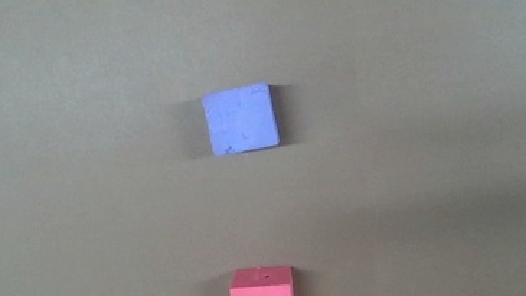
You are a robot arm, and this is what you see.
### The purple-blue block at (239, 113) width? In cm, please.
That'd be about 6.2 centimetres.

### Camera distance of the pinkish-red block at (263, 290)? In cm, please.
Estimated at 55.1 centimetres.

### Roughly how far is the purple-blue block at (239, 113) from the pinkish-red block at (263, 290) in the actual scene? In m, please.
They're about 0.174 metres apart.

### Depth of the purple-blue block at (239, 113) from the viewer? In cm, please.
Looks like 52.1 centimetres.

